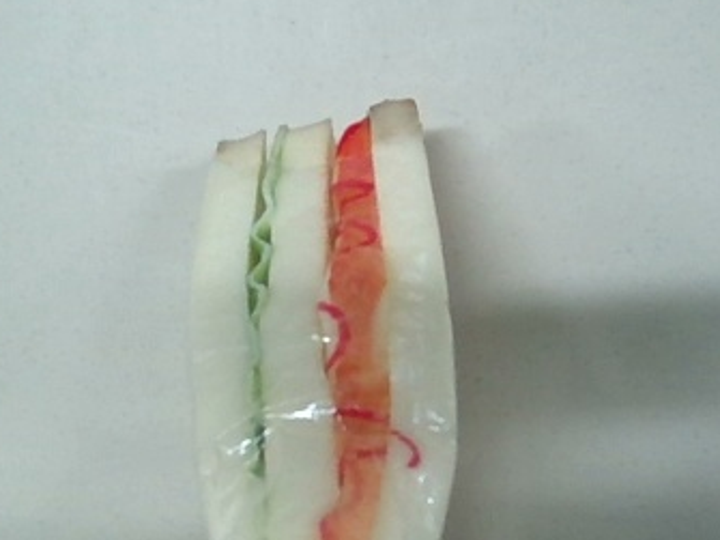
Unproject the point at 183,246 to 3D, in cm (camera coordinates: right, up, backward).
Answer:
(-4.7, 0.6, -22.7)

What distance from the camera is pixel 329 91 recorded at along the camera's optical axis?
0.713ft

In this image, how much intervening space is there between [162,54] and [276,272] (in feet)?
0.29

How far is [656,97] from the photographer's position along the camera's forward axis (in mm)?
209

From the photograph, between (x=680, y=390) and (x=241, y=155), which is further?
(x=680, y=390)

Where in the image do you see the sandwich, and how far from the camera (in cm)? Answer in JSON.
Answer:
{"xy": [325, 424], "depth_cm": 14.2}

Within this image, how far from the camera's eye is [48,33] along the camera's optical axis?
22.3 cm

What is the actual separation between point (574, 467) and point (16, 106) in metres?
0.18

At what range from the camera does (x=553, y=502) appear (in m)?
0.23

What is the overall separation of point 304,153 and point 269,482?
7.4 cm

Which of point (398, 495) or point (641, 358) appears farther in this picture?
point (641, 358)

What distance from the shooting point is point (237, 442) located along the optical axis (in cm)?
14.2

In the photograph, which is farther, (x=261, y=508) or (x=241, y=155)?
(x=241, y=155)

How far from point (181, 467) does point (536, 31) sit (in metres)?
0.15

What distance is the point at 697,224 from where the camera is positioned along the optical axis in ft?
0.69

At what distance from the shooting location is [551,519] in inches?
8.89

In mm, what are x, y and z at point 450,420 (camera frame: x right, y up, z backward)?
(16, -26, -143)

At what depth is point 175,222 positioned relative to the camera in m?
0.23
